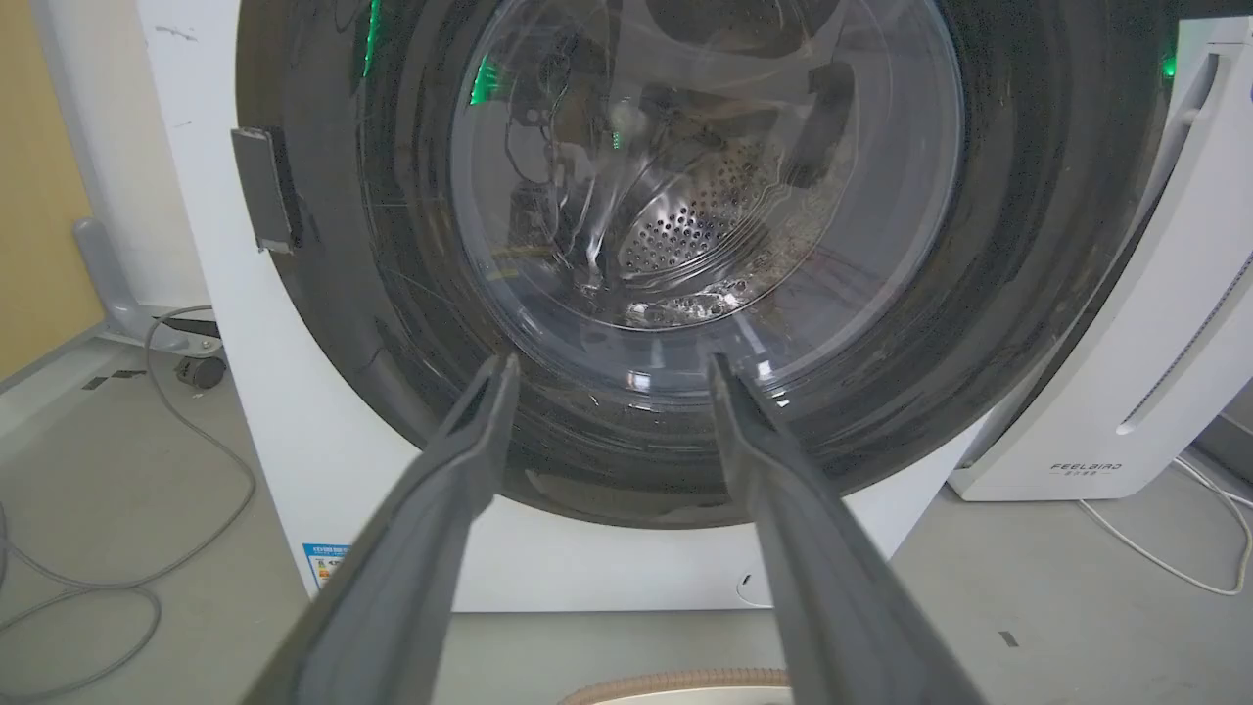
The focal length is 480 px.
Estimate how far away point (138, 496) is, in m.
0.591
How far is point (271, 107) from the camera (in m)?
0.221
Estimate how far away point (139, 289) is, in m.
0.808
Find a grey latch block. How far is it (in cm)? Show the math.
Pixel: (261, 190)
Endpoints: (255, 126), (282, 251)
Span in the image = sqrt((282 - 255)^2 + (251 - 126)^2) = 128 px
Real span: about 6.0 cm
Distance from the camera = focal length * real span / span in the image = 480 * 6.0 / 128 = 22.5 cm
